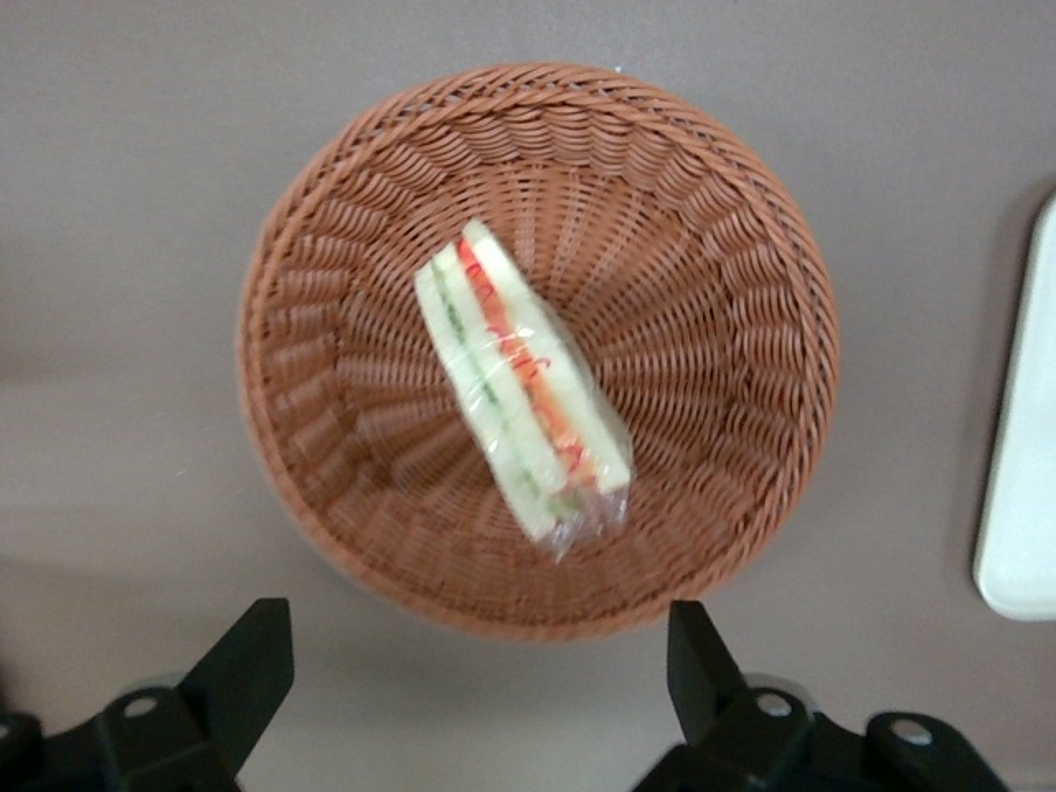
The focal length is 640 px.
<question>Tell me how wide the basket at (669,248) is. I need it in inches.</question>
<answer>11.3 inches</answer>
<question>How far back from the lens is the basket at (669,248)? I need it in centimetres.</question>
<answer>32.9 centimetres</answer>
